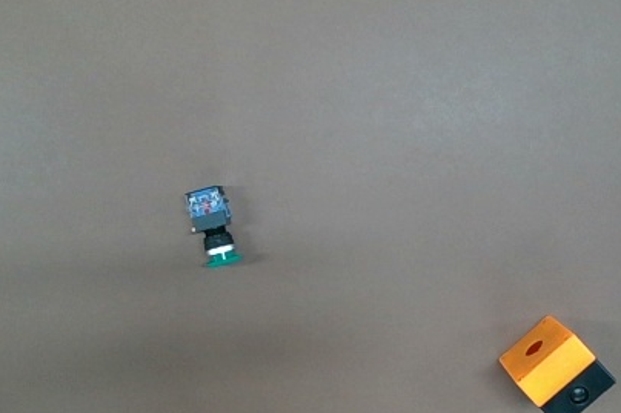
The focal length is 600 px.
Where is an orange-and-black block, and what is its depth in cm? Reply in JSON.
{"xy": [555, 370], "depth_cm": 56.1}
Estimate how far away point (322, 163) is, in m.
0.60
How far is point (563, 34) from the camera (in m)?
0.58
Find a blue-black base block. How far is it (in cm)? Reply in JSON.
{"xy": [594, 381], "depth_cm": 56.3}
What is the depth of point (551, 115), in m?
0.59
